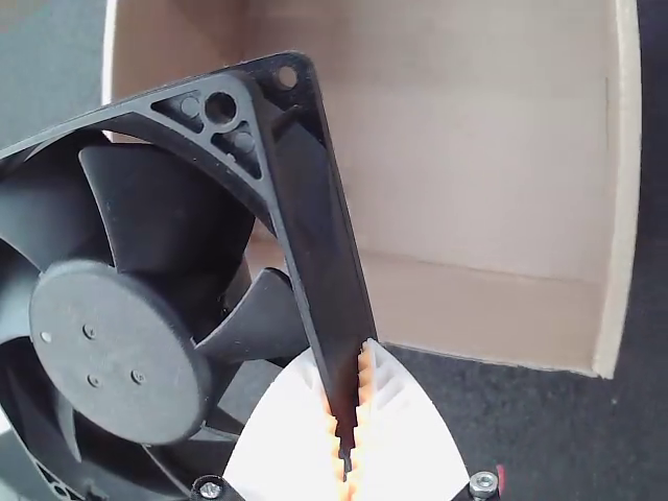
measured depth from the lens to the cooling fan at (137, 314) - 5.0 inches
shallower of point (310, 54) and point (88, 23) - Point (310, 54)
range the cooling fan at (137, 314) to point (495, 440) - 7.1 inches
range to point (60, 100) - 13.0 inches
